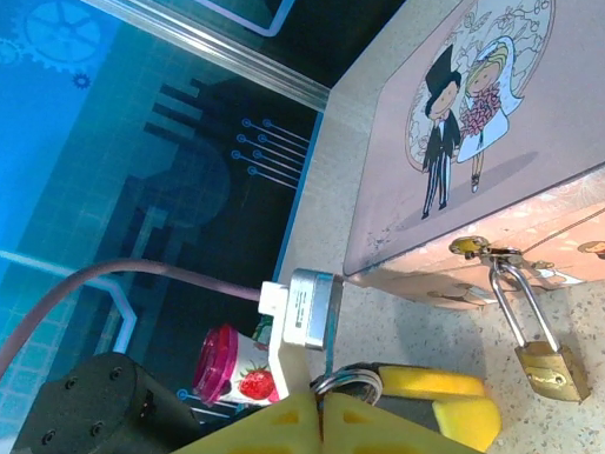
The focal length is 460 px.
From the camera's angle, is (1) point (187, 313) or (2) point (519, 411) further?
(1) point (187, 313)

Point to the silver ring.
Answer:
[345, 379]

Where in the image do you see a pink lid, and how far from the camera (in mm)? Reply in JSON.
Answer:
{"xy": [226, 367], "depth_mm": 493}

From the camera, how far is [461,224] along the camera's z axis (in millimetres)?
213

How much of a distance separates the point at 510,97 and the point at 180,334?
689 mm

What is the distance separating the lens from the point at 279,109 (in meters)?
0.96

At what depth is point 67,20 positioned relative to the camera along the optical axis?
0.84 metres

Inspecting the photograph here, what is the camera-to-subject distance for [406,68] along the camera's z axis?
349 mm

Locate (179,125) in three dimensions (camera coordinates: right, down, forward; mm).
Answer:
(-229, -189, 875)

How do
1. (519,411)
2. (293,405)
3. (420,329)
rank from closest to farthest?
(293,405) < (519,411) < (420,329)

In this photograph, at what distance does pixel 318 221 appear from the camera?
0.70m

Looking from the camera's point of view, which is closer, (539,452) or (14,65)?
(539,452)

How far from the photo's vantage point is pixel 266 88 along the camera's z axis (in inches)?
37.97

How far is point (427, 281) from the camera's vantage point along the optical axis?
0.903ft

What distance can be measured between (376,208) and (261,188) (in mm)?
612

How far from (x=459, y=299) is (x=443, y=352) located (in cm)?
5.1

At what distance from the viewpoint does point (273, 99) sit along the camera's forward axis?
96.5 centimetres

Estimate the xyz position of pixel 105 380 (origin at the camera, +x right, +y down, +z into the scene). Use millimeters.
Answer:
(-94, 73, 217)

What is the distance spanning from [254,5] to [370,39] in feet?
0.70
